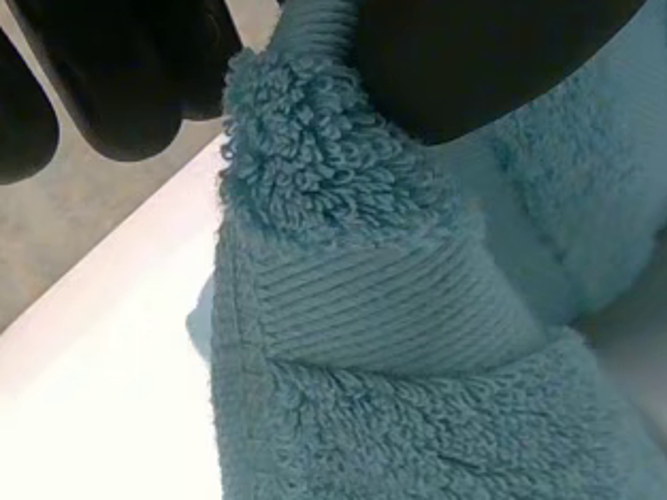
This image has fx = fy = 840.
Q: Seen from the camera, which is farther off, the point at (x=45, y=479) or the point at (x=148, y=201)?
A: The point at (x=148, y=201).
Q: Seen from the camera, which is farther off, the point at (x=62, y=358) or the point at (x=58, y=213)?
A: The point at (x=58, y=213).
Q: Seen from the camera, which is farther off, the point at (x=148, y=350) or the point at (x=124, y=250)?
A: The point at (x=124, y=250).
